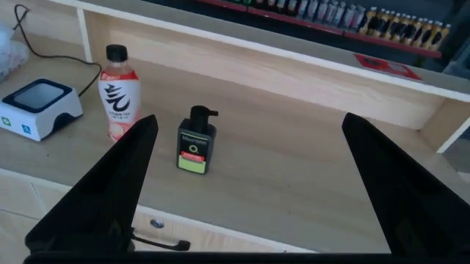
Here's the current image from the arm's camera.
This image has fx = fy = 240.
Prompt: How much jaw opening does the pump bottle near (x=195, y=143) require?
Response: ~0.064 m

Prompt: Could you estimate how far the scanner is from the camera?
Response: ~0.448 m

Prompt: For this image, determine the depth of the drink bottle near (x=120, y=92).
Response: ~0.371 m

